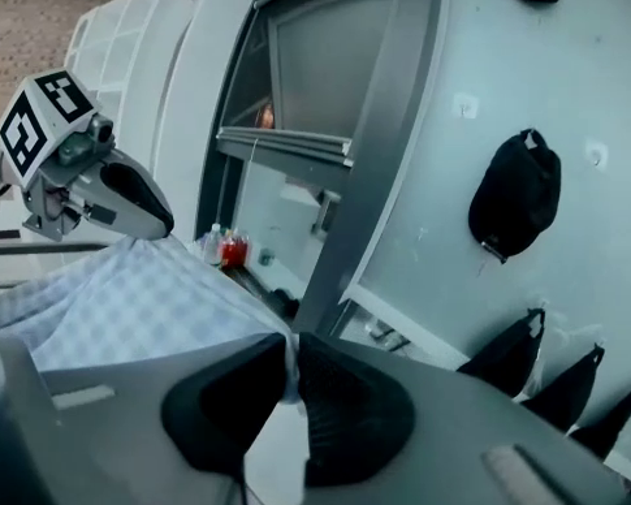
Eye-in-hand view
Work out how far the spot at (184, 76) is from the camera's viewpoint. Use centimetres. 58.4 cm.
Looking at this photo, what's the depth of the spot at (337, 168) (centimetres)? 44.6 cm.
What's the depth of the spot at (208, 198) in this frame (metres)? 0.989 m.
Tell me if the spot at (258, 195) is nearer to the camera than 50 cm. No.
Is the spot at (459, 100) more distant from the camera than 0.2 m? Yes.
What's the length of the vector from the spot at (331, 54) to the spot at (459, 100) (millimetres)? 596 mm.
